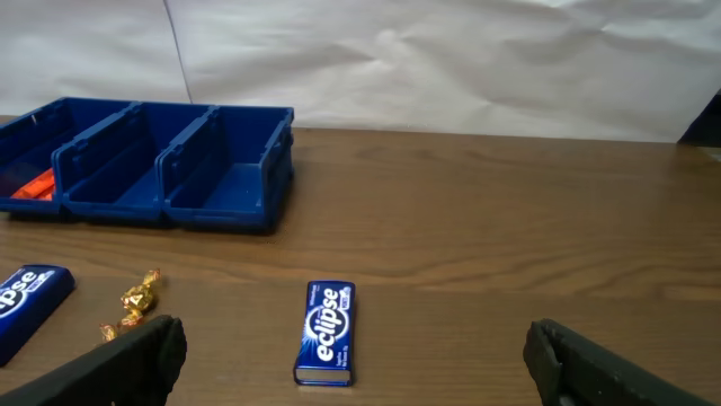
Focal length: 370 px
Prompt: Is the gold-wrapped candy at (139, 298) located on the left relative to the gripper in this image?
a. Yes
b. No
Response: a

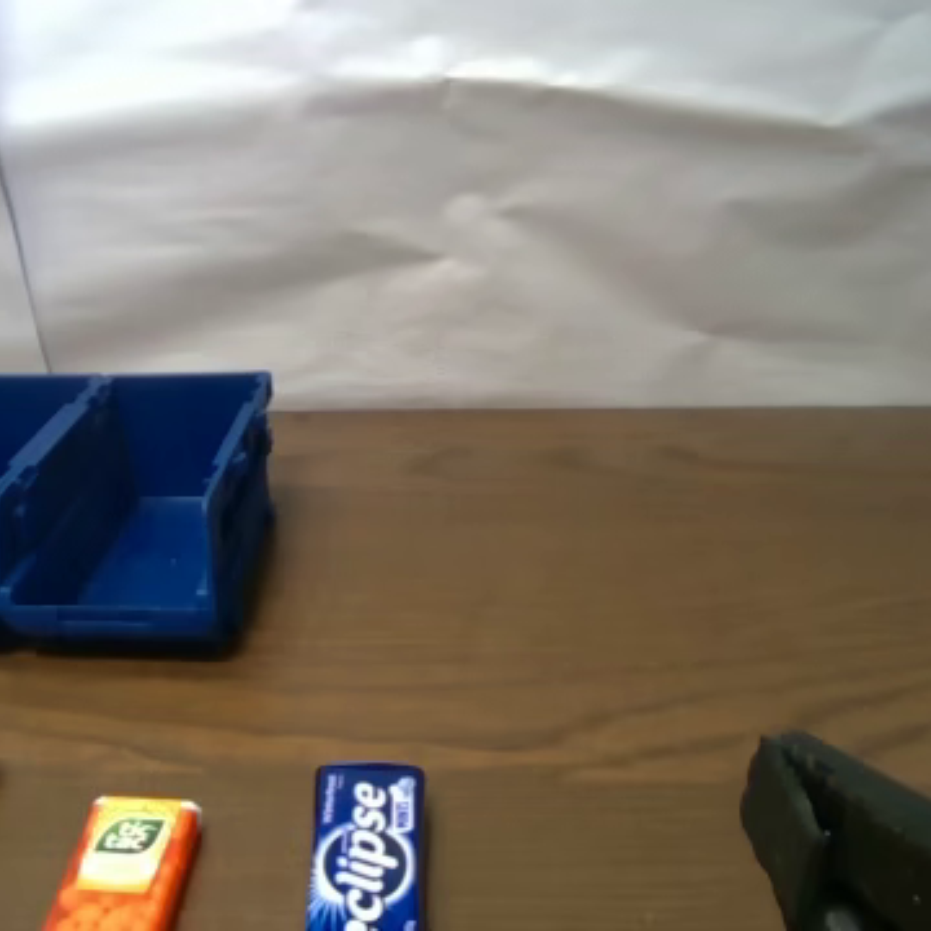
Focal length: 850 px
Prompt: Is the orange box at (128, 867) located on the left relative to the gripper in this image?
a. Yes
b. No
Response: a

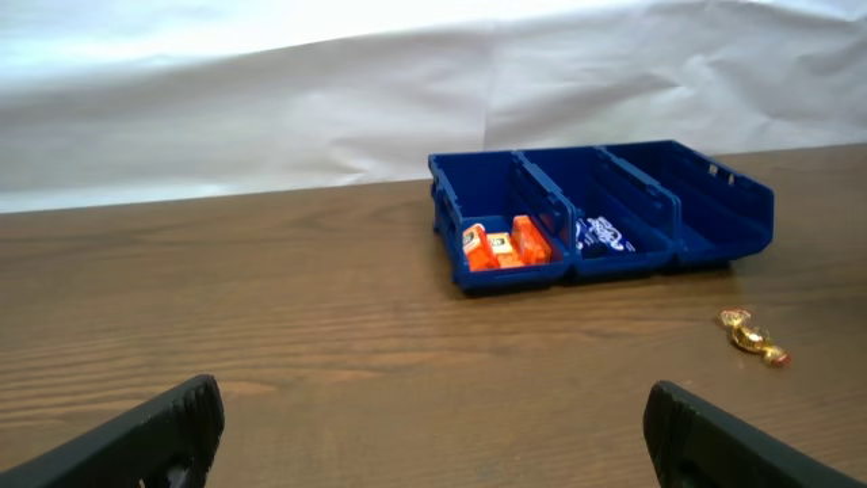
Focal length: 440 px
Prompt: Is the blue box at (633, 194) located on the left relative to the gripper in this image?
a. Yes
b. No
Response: b

